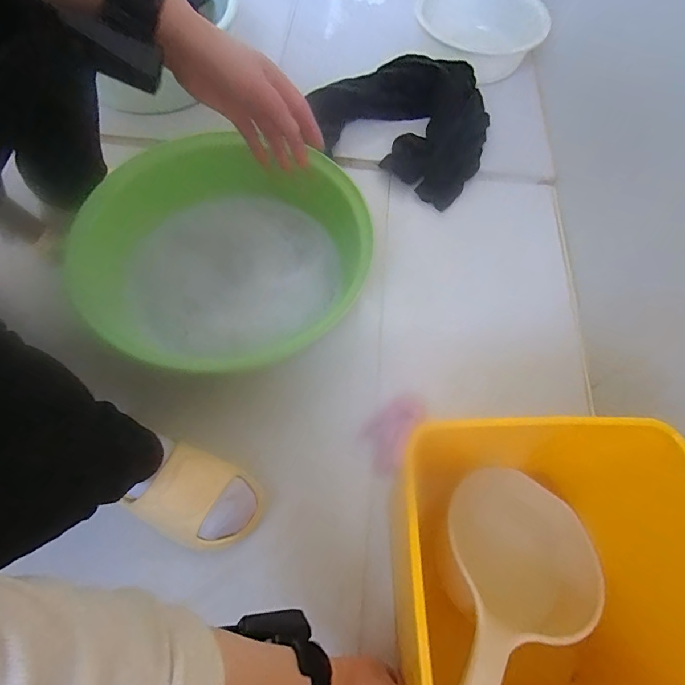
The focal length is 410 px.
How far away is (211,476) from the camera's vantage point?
0.481 meters

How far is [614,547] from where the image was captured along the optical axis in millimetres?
406

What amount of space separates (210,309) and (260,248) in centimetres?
12.5

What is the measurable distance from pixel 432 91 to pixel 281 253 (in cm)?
45.6

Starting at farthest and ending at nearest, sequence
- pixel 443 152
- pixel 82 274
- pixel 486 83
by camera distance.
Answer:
pixel 486 83 > pixel 443 152 > pixel 82 274

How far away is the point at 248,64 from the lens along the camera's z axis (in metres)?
0.338

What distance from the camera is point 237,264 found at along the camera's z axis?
0.630 meters

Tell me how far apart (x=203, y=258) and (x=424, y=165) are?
44.0 centimetres

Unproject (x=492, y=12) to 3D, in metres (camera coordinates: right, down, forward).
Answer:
(0.337, -0.740, 0.908)

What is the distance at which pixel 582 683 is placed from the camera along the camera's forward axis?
399 mm

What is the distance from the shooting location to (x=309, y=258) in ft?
2.078

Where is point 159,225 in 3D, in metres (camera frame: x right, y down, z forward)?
(-0.273, -0.175, 0.606)

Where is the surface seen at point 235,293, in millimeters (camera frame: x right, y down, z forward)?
(-163, -75, 619)

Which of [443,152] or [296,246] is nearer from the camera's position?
[296,246]

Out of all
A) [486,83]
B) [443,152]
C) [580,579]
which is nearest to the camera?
[580,579]

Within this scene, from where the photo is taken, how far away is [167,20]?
31.1cm

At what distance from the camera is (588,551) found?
41.3 centimetres

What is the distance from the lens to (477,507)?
46.9 centimetres

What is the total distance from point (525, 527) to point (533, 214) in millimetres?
548

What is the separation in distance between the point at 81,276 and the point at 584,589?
2.277ft

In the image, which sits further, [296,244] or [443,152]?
[443,152]

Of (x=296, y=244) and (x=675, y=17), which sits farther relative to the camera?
(x=675, y=17)

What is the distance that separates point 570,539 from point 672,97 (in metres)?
1.277
